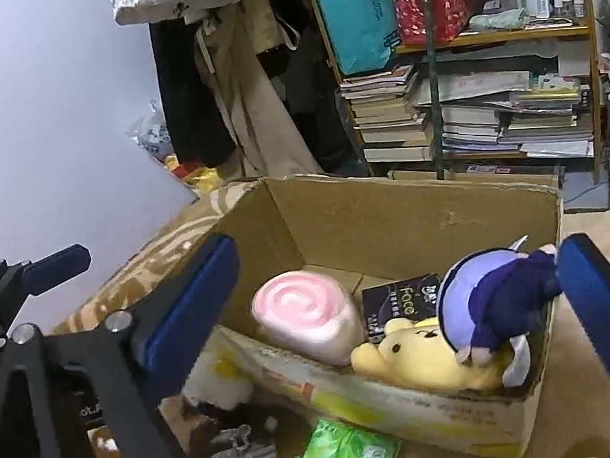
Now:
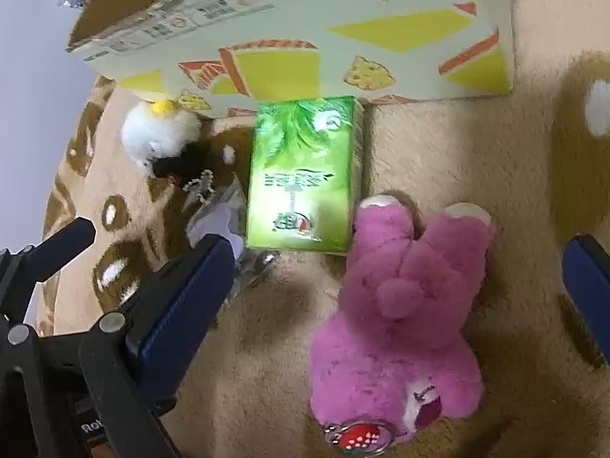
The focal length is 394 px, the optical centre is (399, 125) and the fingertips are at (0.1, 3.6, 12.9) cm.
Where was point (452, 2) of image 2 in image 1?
[498, 429]
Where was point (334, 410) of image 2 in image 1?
out of view
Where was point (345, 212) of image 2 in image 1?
out of view
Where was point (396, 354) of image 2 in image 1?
out of view
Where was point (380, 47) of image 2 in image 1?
[434, 430]
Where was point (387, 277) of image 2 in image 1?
out of view
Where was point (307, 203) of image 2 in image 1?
out of view
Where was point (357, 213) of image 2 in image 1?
out of view
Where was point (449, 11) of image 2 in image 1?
[493, 431]
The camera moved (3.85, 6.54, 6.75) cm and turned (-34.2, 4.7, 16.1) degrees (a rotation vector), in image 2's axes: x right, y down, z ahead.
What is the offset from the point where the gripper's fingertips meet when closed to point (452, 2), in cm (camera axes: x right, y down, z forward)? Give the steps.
In image 1: (498, 429)
Lens distortion: too large to triangulate
Estimated depth ≈ 12.8 cm
Right of the camera ≈ 1.8 cm
Down from the camera ≈ -4.2 cm
Offset = (right, down, depth) − fingertips = (1.8, -4.2, 12.8) − (0.1, 3.6, 12.9) = (1.7, -7.8, -0.1) cm
Between the fingers? no
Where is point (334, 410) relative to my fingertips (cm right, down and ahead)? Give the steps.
In image 1: out of view, so can't triangulate
Estimated depth ≈ 11.9 cm
Right of the camera ≈ -2.5 cm
Down from the camera ≈ 10.8 cm
Offset = (right, down, depth) − fingertips = (-2.5, 10.8, 11.9) − (0.1, 3.6, 12.9) = (-2.6, 7.2, -1.0) cm
Between the fingers? no
